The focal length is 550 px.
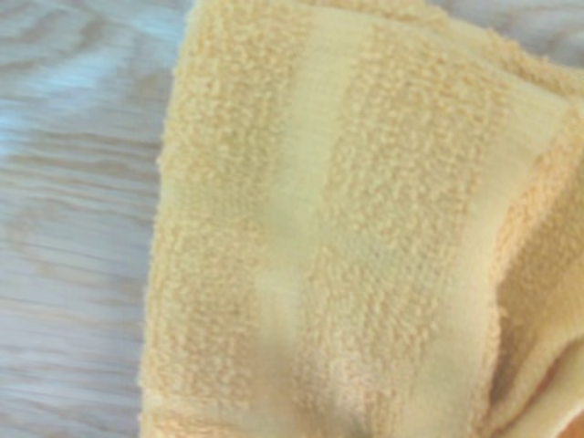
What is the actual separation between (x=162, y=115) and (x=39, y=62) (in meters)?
0.035

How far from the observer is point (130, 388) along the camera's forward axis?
149mm

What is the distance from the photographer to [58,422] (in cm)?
14.7

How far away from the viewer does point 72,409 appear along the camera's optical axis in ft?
0.484

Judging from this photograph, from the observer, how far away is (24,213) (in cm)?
14.7

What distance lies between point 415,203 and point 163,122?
0.071 meters

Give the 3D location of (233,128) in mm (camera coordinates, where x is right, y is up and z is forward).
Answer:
(-17, 24, 142)

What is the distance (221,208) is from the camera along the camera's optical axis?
143mm

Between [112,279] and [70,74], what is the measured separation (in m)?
0.057

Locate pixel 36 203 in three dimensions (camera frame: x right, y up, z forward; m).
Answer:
(-0.070, 0.005, 0.147)

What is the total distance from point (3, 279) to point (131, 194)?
0.040 m

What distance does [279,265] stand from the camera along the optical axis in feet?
0.465

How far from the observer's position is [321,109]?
14.1cm

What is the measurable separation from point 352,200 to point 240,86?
41 mm

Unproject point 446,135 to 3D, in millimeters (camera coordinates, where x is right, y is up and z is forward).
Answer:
(37, 22, 138)

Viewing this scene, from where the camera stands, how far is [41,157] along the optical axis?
14.7 cm

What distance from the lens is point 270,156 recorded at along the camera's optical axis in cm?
14.3

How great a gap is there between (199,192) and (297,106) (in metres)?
0.034
